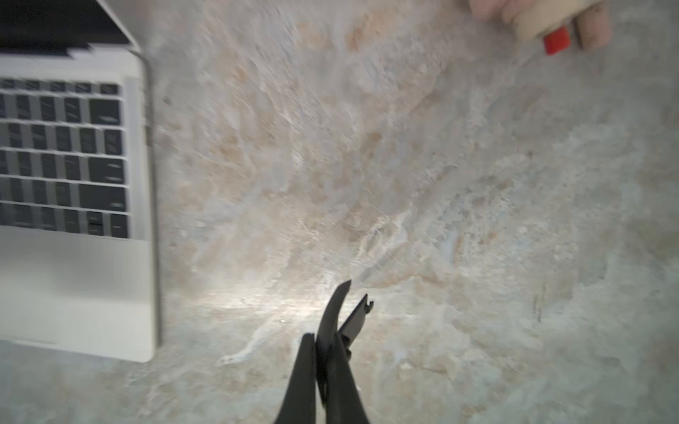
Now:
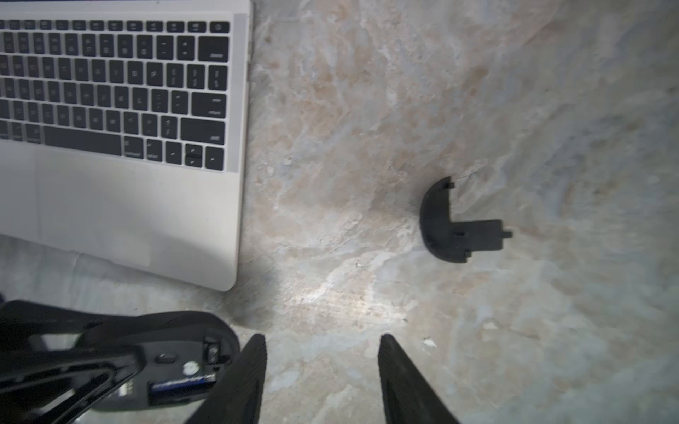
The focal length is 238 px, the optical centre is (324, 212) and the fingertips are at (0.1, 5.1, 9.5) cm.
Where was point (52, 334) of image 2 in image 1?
out of view
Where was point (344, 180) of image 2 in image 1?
[259, 240]
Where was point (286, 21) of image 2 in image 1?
[184, 82]
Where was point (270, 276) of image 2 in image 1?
[195, 339]
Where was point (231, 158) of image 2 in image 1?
[137, 225]
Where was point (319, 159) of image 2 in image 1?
[232, 221]
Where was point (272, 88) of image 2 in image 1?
[177, 150]
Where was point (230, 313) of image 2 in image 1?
[156, 380]
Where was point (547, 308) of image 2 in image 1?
[451, 346]
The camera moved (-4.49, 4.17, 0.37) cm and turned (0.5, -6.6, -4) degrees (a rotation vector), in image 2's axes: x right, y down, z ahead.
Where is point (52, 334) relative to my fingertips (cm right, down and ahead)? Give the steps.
Match in image 1: out of view, so can't triangulate
Depth ≈ 15.6 cm
Right of the camera ≈ -17.9 cm
Down from the camera ≈ 7.5 cm
From the fingertips = (right, down, depth) − fingertips = (-17.9, 7.5, 15.6) − (0.1, 5.1, 9.5) = (-18.0, 2.4, 6.1) cm
Is that point where the fingertips would close? no
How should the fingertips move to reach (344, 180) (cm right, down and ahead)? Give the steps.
Match in image 1: (259, 240)
Lens distortion: small
Corrected for the turn = (259, 240) rotated by (-0.5, 6.6, 4) degrees = (286, 238)
Shift in x = 286 − 344 = -58 px
Pixels from centre = 286 − 324 = -38 px
Depth = (focal length × move right − pixels from centre × move ahead) / shift = (238 × (-4.49) − (-38) × 0.37) / (-58) = (-1068.62 − (-14.06)) / (-58) = -1054.56 / (-58) = 18.2 cm
Right of the camera ≈ 1.5 cm
Down from the camera ≈ -2.3 cm
From the fingertips = (right, down, depth) − fingertips = (1.5, -2.3, 18.2) − (0.1, 5.1, 9.5) = (1.4, -7.4, 8.7) cm
Is that point where the fingertips would close? no
